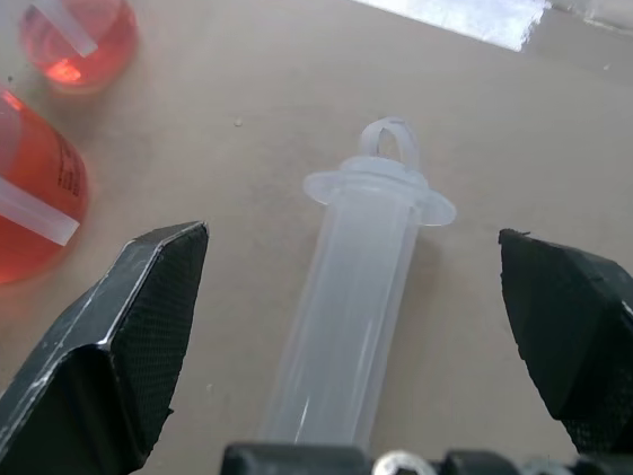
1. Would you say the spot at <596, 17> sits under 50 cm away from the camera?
Yes
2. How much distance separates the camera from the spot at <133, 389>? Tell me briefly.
It's 6.4 cm away.
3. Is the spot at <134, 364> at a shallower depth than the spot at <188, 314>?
Yes
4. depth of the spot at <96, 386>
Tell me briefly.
That's 6.0 cm.
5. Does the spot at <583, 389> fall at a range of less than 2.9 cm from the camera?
No
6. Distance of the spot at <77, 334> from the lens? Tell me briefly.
That's 6.0 cm.
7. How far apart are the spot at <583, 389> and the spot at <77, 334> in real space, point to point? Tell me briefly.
Close to 7.6 cm.
